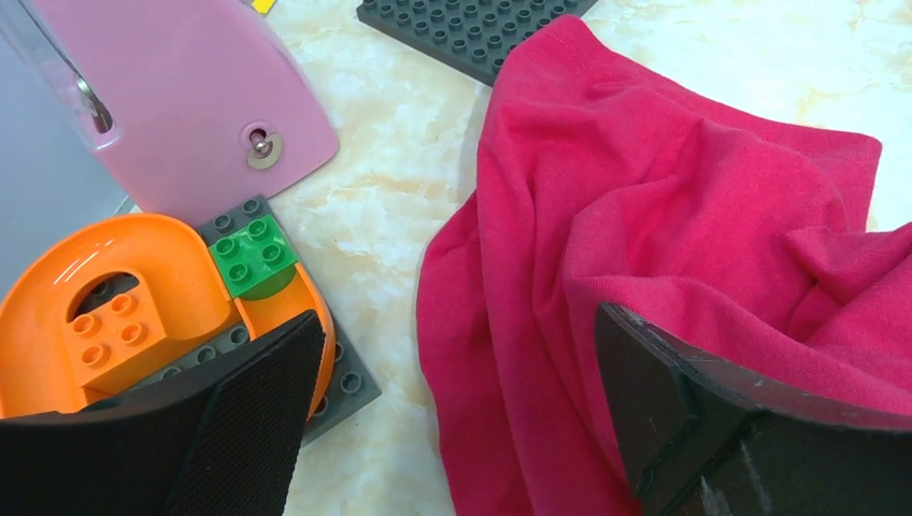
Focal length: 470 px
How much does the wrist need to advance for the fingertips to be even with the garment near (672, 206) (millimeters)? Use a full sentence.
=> The along-axis distance from the fingertips to the garment near (672, 206) works out to 77 millimeters.
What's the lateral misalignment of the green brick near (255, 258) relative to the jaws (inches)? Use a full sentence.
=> The lateral offset of the green brick near (255, 258) from the gripper fingertips is 3.7 inches to the left.
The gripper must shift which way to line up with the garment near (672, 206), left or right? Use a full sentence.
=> For alignment with the garment near (672, 206), the direction of travel is right.
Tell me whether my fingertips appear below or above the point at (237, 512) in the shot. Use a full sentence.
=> The fingertips appear above the point at (237, 512) in the shot.
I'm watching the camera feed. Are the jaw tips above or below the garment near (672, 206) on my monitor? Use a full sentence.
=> The jaw tips appear below the garment near (672, 206) in the photo.
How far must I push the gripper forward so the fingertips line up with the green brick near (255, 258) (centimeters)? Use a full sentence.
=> Looking down the gripper's axis, the fingertips are behind the green brick near (255, 258) by 5.3 centimeters.
